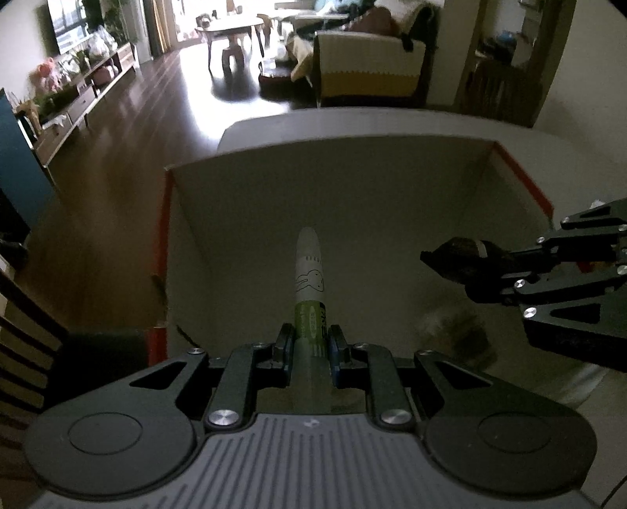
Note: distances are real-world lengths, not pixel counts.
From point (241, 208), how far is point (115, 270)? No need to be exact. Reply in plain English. About 126 centimeters apart.
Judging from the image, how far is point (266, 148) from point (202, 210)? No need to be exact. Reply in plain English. It comes to 7 centimeters.
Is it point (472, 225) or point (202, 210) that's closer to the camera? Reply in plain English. I'd say point (202, 210).
